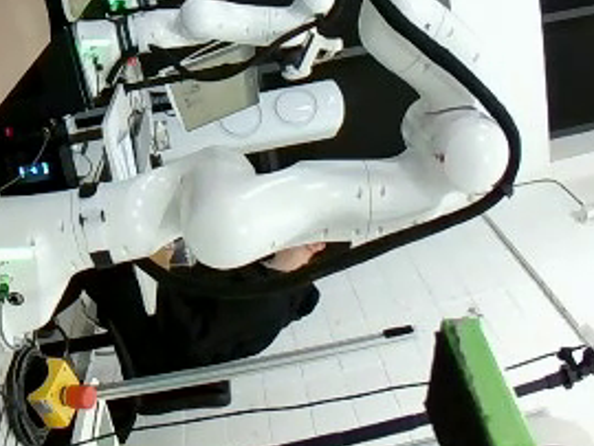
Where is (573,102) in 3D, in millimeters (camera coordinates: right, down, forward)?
(1958, -807, 5362)

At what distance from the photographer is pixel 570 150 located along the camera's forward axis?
5450 mm

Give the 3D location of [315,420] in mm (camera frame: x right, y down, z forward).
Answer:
(98, 940, 3716)

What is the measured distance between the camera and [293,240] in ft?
3.239

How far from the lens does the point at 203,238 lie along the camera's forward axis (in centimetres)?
97.0

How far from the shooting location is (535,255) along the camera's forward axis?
179.85 inches

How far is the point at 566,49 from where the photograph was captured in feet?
16.979

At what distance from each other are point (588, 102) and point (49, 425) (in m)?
5.068

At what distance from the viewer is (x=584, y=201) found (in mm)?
4869

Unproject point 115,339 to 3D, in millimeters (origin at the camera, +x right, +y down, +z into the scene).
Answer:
(-582, 388, 2538)

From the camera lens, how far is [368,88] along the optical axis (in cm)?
505.2

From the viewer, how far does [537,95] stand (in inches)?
203.09

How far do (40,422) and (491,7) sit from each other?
14.427 ft

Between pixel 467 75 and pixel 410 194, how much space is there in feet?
0.549

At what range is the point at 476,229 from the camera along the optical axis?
16.235ft
